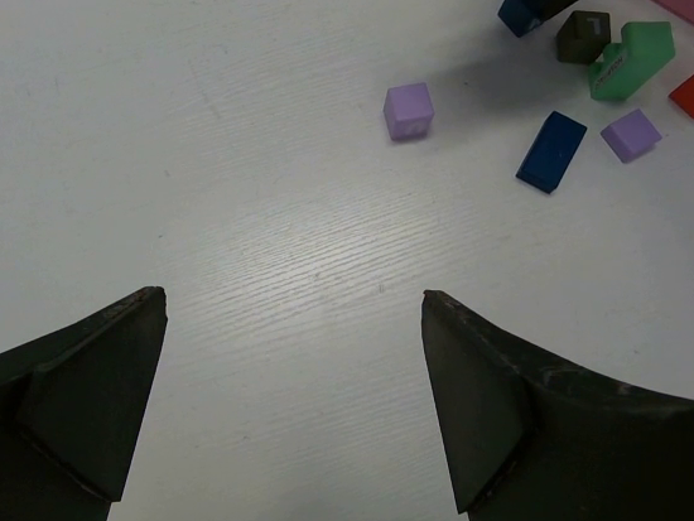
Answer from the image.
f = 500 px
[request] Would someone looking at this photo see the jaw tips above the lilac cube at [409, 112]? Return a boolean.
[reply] False.
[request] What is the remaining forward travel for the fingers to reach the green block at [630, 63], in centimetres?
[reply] 25.0 cm.
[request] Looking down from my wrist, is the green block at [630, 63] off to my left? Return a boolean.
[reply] False
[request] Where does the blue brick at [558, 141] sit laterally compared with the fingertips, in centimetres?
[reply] 19.7 cm to the right.
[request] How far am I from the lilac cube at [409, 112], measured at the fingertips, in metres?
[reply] 0.264 m.
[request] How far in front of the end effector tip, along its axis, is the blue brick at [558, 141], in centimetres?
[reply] 22.3 cm.
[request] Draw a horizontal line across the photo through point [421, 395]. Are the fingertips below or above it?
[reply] Above.
